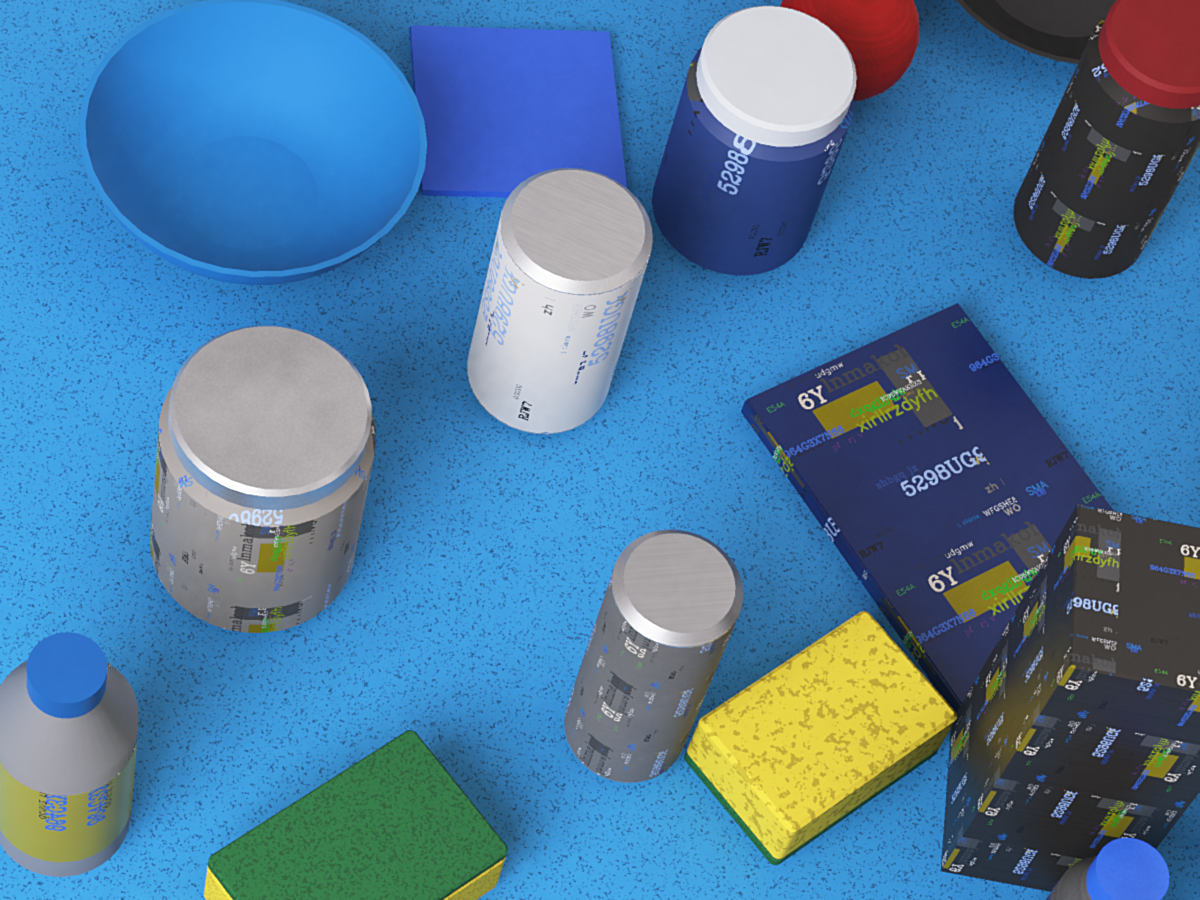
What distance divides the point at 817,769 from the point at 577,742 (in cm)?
10.2

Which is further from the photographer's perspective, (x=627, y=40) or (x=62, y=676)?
(x=627, y=40)

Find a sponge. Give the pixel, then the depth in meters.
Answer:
[819, 737], 1.317 meters

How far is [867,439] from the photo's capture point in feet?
4.697

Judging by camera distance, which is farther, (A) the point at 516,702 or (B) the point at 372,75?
(B) the point at 372,75

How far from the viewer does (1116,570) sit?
1.198 metres

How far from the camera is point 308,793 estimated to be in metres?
1.267

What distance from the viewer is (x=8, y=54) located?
58.23 inches

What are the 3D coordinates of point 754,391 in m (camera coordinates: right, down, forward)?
(0.072, -0.027, 1.448)

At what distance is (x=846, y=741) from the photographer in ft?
4.323

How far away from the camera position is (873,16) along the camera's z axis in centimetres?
149.6

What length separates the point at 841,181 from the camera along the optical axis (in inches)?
59.85

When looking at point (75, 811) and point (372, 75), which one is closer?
point (75, 811)

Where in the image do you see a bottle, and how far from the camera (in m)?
(66, 757), 1.187 m

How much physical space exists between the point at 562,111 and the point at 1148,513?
0.340m

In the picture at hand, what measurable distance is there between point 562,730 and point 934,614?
0.586 ft

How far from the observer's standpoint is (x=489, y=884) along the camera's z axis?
128.6 centimetres

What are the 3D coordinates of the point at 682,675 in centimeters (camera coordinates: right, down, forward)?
(3.3, 9.0, 124.5)

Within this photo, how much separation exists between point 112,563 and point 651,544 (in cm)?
25.6
